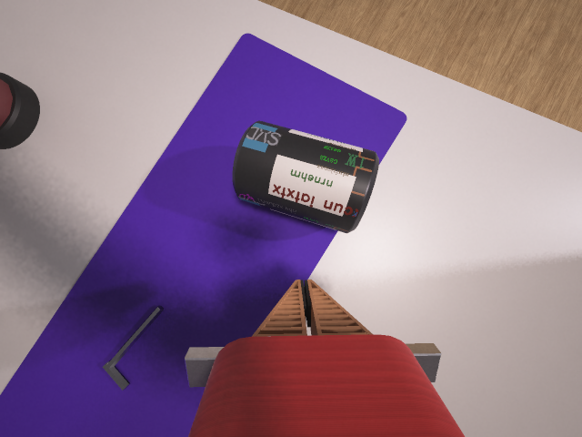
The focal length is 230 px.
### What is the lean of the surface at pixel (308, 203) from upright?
approximately 45°

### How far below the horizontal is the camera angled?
approximately 82°

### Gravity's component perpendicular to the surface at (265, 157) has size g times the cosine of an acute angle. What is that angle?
approximately 6°

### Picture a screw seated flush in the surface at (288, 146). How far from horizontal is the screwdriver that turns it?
approximately 73°

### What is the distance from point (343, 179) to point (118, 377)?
approximately 29.7 cm

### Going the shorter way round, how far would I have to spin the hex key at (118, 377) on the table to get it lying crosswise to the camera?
approximately 49°

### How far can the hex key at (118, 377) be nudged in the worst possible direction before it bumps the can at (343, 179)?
approximately 14.5 cm

